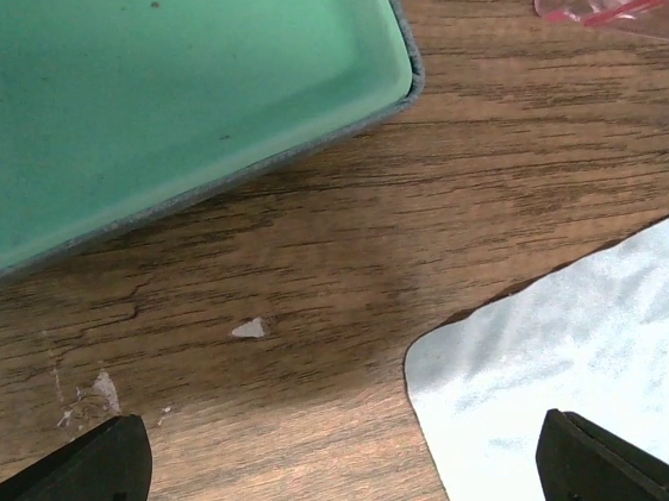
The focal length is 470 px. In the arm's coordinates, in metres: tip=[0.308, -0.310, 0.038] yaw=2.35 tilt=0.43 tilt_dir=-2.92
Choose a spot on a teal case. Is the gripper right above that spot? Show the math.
Teal case: at (116, 104)
Spot straight below the gripper: (318, 395)
Offset right in the image ≈ -0.046 m
Offset up in the image ≈ 0.073 m
Image right, in the arm's axes = (cos(yaw), sin(yaw)) = (cos(2.35), sin(2.35)) = (-0.703, 0.711)
Image up, in the arm's axes = (-sin(yaw), cos(yaw)) = (-0.711, -0.703)
Move = offset right * image right + offset up * image up = -0.046 * (-0.703, 0.711) + 0.073 * (-0.711, -0.703) = (-0.020, -0.084) m
New position = tip + move = (0.308, -0.310) + (-0.020, -0.084) = (0.288, -0.394) m
Length of the move = sqrt((-0.020)^2 + (-0.084)^2) = 0.086 m
Lined up (within 0.02 m)? 0.086 >= 0.02, so no
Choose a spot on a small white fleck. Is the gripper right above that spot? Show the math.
Small white fleck: at (254, 330)
Spot straight below the gripper: (318, 395)
Offset right in the image ≈ -0.016 m
Offset up in the image ≈ 0.018 m
Image right, in the arm's axes = (cos(yaw), sin(yaw)) = (cos(2.35), sin(2.35)) = (-0.703, 0.711)
Image up, in the arm's axes = (-sin(yaw), cos(yaw)) = (-0.711, -0.703)
Move = offset right * image right + offset up * image up = -0.016 * (-0.703, 0.711) + 0.018 * (-0.711, -0.703) = (-0.002, -0.024) m
New position = tip + move = (0.308, -0.310) + (-0.002, -0.024) = (0.306, -0.334) m
Length of the move = sqrt((-0.002)^2 + (-0.024)^2) = 0.024 m
Lined up (within 0.02 m)? 0.024 >= 0.02, so no
